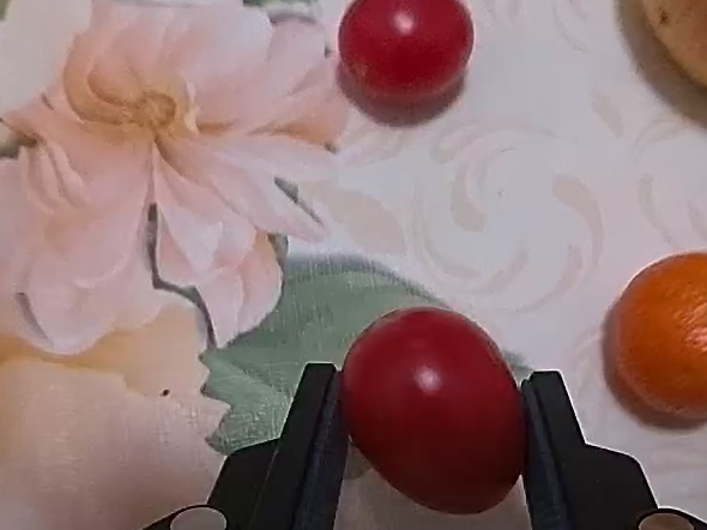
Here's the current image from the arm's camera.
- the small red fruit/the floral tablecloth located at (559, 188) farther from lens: The floral tablecloth.
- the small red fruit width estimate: 0.034 m.
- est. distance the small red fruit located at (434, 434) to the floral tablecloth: 0.094 m.
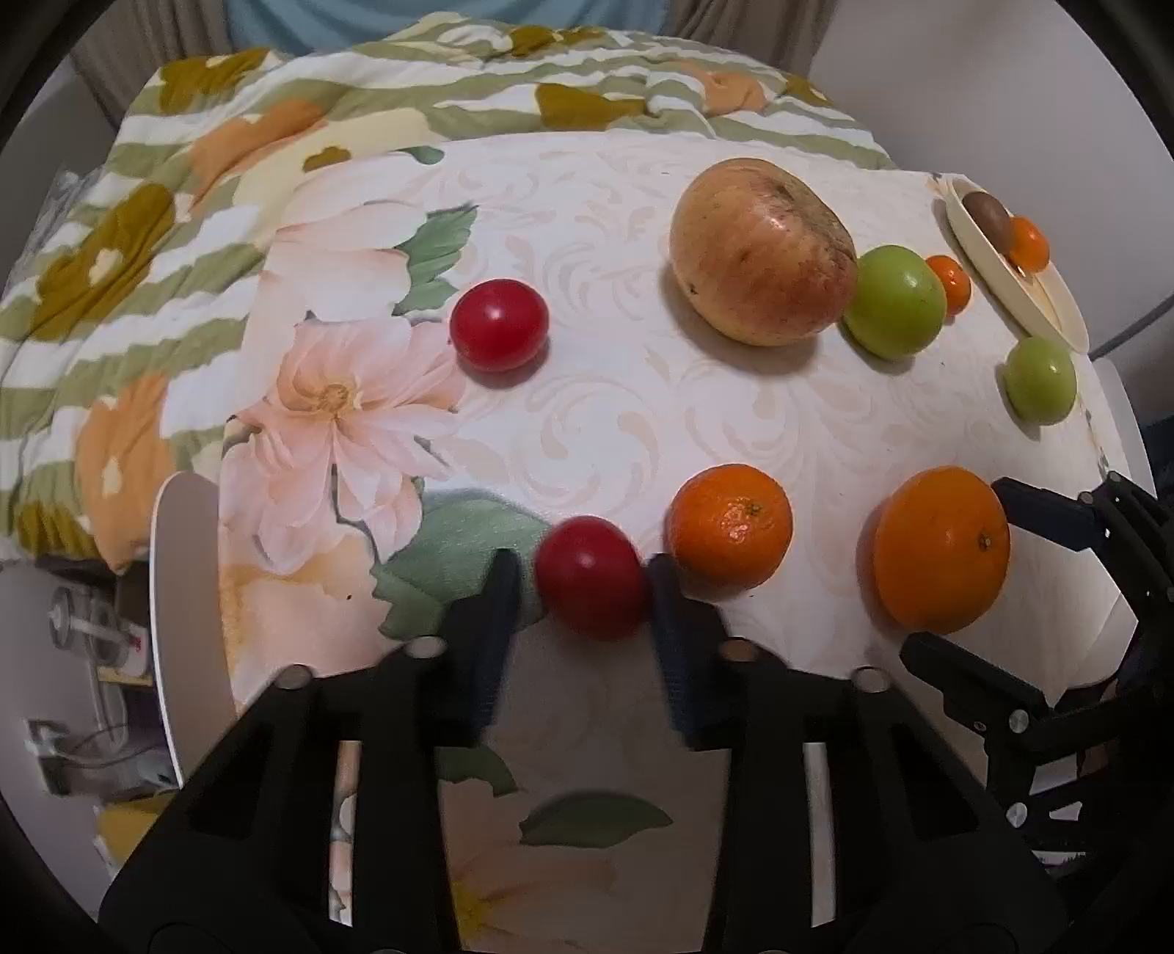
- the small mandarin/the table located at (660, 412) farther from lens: The table.
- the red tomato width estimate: 0.027 m.
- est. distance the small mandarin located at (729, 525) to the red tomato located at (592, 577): 0.037 m.
